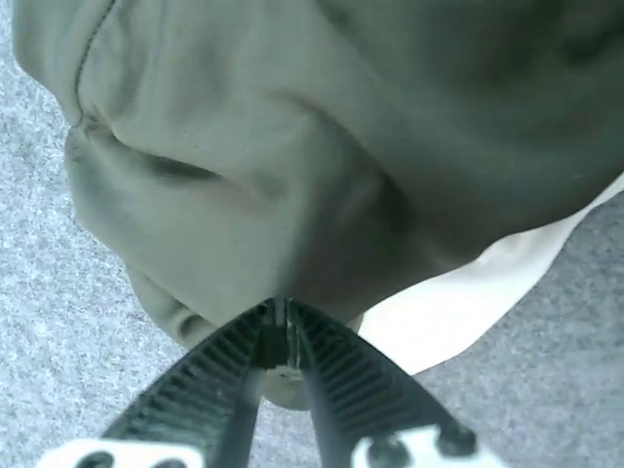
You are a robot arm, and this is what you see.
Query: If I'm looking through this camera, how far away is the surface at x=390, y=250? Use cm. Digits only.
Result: 12.3
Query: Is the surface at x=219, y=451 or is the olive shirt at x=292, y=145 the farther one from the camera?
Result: olive shirt at x=292, y=145
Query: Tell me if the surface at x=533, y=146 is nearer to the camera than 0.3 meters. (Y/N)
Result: Y
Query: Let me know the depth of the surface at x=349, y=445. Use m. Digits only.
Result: 0.076
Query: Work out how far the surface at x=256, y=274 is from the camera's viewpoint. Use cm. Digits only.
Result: 12.7
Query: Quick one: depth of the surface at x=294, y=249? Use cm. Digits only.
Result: 11.9
